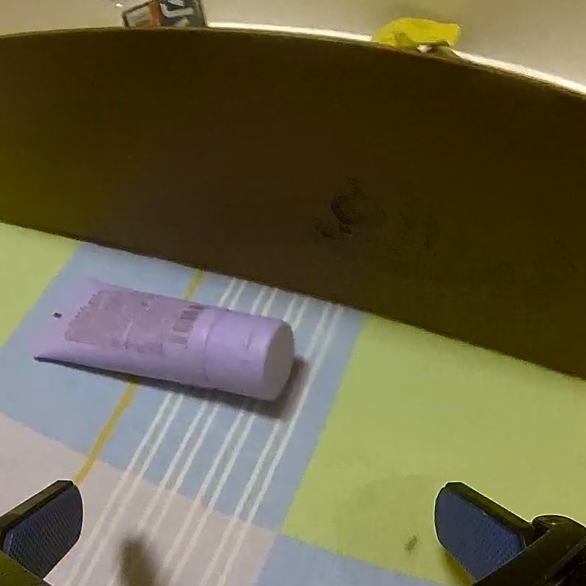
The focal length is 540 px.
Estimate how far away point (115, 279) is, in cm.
24.2
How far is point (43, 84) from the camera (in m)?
0.170
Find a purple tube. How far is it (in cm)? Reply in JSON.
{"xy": [109, 328], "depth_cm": 20.5}
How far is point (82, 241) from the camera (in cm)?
25.8
